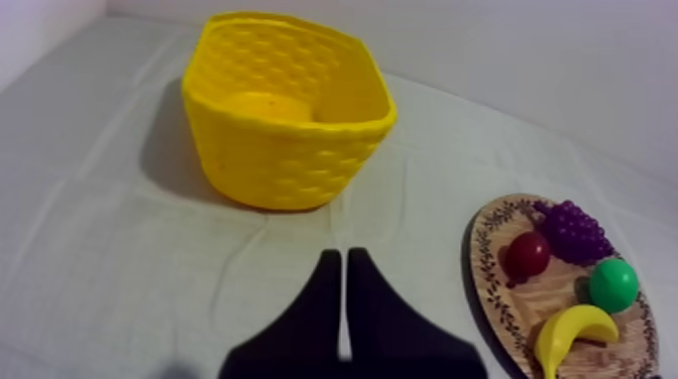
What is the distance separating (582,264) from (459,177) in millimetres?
217

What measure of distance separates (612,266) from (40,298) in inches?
23.46

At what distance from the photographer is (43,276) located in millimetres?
258

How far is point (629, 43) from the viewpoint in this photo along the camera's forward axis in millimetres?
610

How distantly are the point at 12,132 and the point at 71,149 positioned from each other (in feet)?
0.353

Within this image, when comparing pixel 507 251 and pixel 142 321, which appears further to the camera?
pixel 507 251

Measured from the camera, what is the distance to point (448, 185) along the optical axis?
508 millimetres

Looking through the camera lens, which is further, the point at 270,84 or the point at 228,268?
the point at 270,84

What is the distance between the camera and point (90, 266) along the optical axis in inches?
11.10

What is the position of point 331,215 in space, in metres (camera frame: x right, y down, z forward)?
(-0.008, 0.024, 0.410)

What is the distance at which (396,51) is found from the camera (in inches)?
27.16

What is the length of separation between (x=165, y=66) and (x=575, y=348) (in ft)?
2.251

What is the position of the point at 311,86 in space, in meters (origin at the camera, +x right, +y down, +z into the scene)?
(-0.037, -0.144, 0.514)

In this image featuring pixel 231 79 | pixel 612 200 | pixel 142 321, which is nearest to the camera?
pixel 142 321

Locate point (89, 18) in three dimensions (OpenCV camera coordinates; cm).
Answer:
(-47.9, -33.5, 58.2)

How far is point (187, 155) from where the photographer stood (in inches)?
16.56

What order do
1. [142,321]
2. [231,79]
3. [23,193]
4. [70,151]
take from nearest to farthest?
[142,321]
[23,193]
[70,151]
[231,79]

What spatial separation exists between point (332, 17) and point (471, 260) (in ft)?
1.613

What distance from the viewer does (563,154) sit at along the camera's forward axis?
0.706 metres

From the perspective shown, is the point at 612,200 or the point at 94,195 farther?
the point at 612,200

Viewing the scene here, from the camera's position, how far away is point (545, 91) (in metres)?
0.708

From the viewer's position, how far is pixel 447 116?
2.173 feet

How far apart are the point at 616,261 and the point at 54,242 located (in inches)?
24.26
